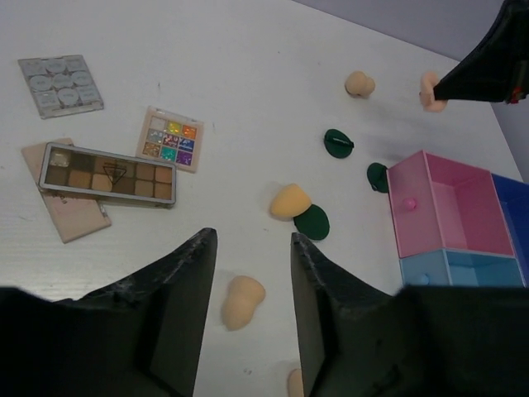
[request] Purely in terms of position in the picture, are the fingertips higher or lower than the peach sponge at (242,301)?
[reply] higher
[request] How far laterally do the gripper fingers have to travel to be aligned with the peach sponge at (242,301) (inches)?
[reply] left 0.7 inches
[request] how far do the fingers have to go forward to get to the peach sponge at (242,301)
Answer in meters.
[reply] 0.050 meters
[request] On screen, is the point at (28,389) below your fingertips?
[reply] yes
